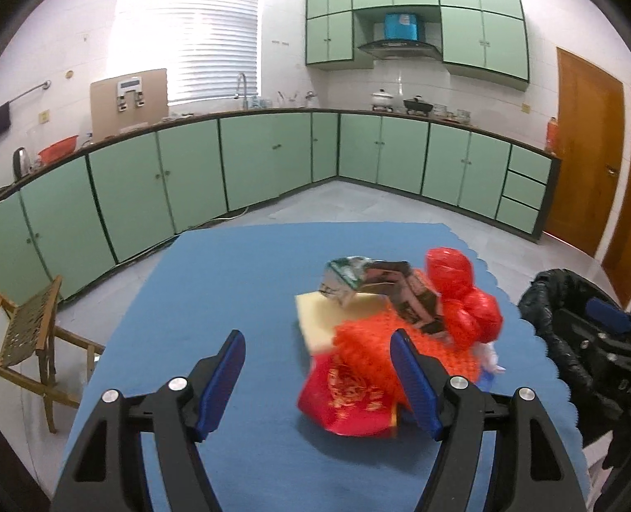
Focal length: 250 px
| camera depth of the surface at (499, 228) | 5 feet |
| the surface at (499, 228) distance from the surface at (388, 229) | 6 feet |
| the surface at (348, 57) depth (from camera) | 6 feet |
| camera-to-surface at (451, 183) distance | 6 feet |
